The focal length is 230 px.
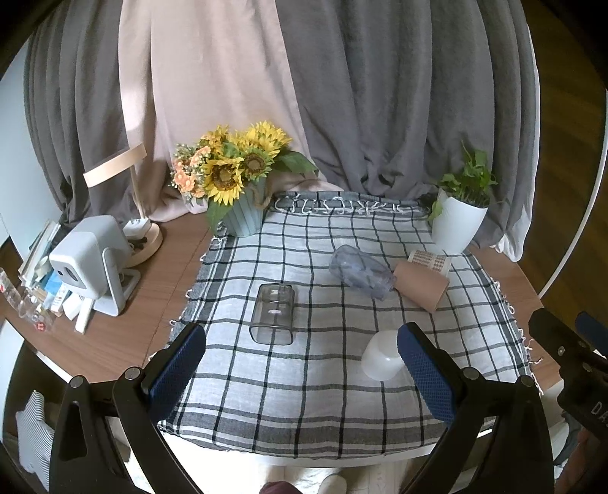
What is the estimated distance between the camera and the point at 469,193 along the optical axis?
17.80 inches

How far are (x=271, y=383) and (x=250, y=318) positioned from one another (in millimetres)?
127

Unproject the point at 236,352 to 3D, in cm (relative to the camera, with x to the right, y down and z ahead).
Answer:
(-10.6, 15.3, 34.8)

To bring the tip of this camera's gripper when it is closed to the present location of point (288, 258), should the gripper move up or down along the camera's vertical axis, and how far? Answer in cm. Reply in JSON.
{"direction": "up", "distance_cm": 3.4}

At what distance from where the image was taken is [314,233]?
58.8 cm

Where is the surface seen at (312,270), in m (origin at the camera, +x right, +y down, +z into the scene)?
(0.023, 0.026, 0.488)

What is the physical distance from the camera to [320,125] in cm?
54.2

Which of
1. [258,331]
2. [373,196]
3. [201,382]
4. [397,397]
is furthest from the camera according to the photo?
[373,196]

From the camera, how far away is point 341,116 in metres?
0.476

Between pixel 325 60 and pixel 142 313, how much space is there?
679 millimetres

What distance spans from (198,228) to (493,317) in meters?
0.791

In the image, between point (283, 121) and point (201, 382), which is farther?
point (283, 121)

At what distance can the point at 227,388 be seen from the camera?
0.300m

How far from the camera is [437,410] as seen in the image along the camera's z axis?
0.199 feet

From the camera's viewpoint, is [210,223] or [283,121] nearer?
[210,223]

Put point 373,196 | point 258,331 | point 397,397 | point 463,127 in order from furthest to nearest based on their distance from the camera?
1. point 373,196
2. point 463,127
3. point 258,331
4. point 397,397

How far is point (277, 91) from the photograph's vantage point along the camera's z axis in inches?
18.10

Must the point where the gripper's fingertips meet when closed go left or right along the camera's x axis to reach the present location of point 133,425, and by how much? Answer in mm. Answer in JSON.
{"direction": "left", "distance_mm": 47}

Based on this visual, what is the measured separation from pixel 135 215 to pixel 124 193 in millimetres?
133

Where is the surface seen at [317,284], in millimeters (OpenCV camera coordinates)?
(33, 53, 459)

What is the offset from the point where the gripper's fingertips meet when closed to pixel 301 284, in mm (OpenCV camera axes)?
(0, 17, 329)

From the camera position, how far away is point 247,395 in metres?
0.294

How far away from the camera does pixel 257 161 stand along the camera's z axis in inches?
16.33

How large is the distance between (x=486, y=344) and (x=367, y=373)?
10.13 inches

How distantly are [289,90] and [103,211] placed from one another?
755 millimetres

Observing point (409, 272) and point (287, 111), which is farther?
point (287, 111)

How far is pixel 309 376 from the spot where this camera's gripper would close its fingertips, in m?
0.237
